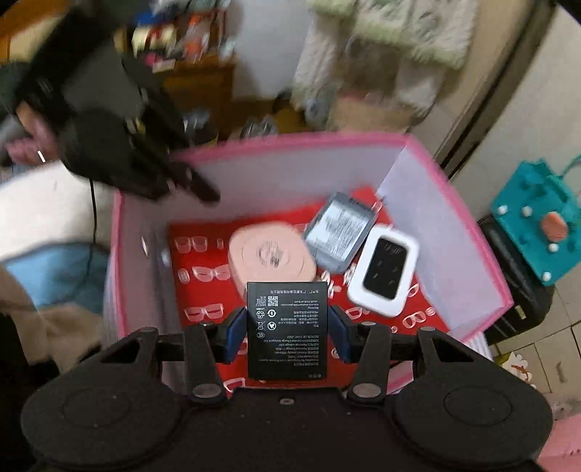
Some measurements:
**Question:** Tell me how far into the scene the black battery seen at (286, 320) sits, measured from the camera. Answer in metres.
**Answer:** About 0.133 metres

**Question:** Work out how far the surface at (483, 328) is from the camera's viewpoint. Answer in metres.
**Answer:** About 0.169 metres

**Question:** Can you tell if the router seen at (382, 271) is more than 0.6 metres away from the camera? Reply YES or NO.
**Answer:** NO

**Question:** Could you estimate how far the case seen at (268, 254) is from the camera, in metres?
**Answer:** About 0.246 metres

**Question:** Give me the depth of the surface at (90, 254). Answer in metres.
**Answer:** About 0.516 metres

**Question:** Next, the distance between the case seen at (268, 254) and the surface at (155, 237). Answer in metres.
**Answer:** About 0.116 metres

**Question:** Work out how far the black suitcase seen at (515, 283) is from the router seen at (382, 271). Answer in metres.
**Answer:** About 0.595 metres

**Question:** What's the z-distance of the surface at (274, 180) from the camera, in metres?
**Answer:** About 0.257 metres

